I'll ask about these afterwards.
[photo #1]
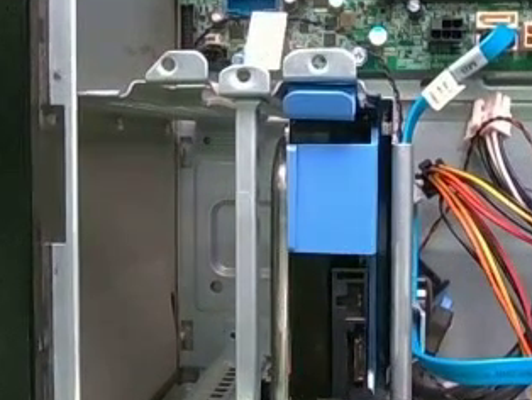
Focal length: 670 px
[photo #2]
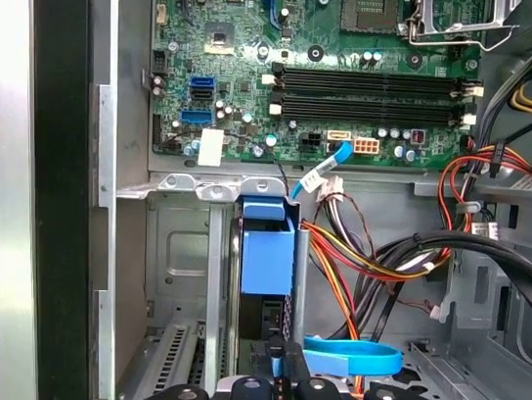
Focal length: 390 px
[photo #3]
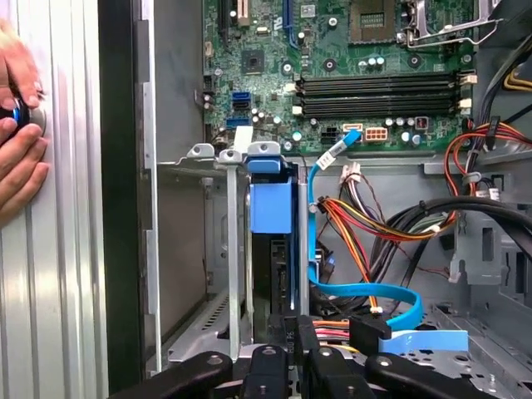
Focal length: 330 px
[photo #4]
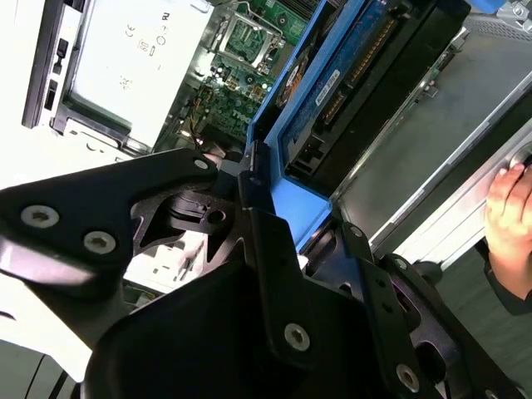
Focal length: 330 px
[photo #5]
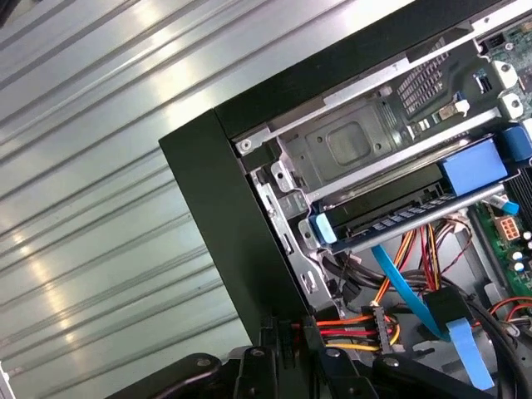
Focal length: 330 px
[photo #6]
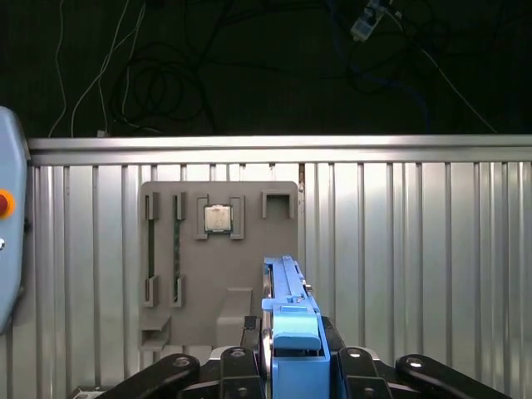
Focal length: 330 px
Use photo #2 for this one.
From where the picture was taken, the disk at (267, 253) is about 157 mm away.
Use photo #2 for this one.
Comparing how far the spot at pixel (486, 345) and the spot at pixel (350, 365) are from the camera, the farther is the spot at pixel (486, 345).
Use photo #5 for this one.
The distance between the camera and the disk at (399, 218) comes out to 181 mm.
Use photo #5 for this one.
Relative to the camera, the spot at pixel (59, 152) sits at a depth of 380 mm.
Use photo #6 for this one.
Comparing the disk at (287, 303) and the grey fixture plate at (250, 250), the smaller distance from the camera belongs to the disk.
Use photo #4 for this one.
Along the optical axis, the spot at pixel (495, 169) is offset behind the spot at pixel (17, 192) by 416 mm.
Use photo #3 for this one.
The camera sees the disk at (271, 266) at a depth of 178 mm.
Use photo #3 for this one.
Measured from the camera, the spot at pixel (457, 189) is 283 mm away.
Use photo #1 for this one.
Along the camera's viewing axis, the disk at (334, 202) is 157 mm out.
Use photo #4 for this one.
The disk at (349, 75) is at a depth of 119 mm.
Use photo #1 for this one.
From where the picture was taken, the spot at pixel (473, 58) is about 235 mm away.
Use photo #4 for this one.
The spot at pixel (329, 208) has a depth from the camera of 137 mm.
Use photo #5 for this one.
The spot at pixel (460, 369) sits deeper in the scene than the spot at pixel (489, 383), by 132 mm.
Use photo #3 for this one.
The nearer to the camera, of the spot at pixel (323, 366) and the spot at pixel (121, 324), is the spot at pixel (323, 366).
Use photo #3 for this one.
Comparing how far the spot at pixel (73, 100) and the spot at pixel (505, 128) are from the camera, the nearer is the spot at pixel (505, 128).
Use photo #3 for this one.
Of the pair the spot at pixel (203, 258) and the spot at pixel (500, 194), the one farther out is the spot at pixel (203, 258).
